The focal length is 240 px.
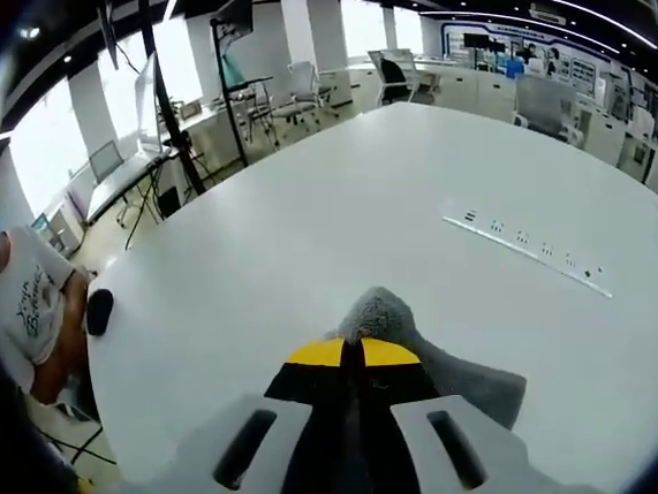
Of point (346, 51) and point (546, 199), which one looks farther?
point (346, 51)

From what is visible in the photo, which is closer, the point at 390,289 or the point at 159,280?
the point at 390,289

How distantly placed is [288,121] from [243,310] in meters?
2.96

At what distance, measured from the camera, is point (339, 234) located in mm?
325

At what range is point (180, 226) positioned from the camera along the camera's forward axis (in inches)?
16.61

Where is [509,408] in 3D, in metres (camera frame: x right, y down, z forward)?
(0.138, 0.134, 0.120)

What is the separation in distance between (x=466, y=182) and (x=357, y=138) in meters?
0.31

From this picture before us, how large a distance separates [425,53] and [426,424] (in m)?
7.14

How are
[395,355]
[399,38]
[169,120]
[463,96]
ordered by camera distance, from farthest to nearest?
[399,38] → [463,96] → [169,120] → [395,355]

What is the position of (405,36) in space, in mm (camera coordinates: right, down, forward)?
(1818, -5297, 4171)

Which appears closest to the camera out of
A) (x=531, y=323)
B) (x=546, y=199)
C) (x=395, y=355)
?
(x=395, y=355)

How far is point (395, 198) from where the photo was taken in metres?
0.36

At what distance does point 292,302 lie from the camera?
0.26 metres

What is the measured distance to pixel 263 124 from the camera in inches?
113.14

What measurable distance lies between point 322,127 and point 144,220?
99.70 inches

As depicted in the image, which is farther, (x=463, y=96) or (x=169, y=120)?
(x=463, y=96)

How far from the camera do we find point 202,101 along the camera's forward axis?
11.128 ft

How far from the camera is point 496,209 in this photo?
0.30m

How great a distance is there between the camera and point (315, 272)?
284 millimetres

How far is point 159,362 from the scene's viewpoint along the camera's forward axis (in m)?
0.22

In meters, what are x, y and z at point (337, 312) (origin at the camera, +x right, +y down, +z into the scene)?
(0.008, 0.067, 0.242)

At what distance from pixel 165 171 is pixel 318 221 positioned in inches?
84.91

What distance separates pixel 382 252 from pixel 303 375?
0.22 m
